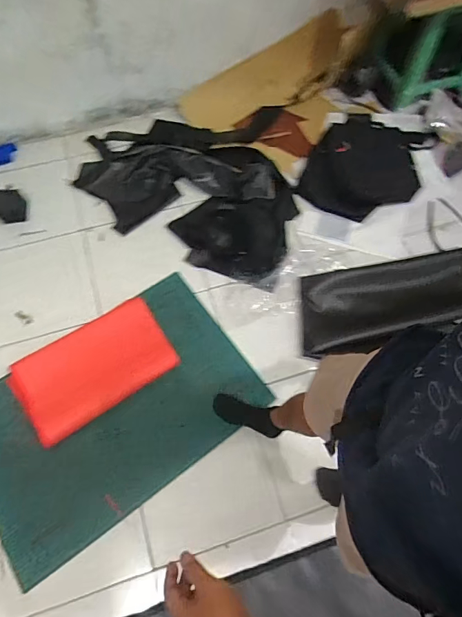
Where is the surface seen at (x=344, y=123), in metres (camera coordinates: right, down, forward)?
(0.521, -0.847, 1.870)

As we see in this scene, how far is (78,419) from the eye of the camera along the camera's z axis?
130.2cm

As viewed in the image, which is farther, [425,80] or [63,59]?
[425,80]

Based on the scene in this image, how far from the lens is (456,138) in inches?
72.09

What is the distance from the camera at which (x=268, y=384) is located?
137.1 cm

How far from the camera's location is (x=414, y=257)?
1.558 m

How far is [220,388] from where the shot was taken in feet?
4.411

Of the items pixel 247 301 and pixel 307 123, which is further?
pixel 307 123

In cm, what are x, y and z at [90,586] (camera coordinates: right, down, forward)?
(-38.8, 76.9, 112.7)

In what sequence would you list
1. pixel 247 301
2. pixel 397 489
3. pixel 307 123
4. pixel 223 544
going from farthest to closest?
1. pixel 307 123
2. pixel 247 301
3. pixel 223 544
4. pixel 397 489

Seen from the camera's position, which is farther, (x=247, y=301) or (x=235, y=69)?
(x=235, y=69)

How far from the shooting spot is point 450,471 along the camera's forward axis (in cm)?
27.6

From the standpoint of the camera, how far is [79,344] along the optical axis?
1369 mm

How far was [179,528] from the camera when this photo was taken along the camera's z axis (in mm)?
1188

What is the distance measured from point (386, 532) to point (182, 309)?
109.7 centimetres

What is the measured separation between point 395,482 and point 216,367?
1.027 meters

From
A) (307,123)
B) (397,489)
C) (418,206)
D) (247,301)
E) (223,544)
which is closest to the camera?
(397,489)

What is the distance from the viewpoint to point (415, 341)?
596 mm

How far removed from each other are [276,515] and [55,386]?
2.593 ft

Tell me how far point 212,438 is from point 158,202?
968mm

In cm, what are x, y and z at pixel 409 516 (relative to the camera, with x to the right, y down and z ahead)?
(16.4, 19.1, 37.4)

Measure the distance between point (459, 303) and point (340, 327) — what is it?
44.7 centimetres

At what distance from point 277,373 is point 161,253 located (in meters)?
0.622
